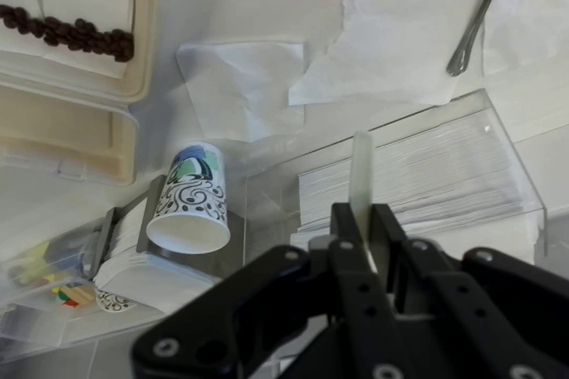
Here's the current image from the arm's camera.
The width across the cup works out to 0.073 m.
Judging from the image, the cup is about 0.122 m long.
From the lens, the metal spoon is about 0.389 m away.
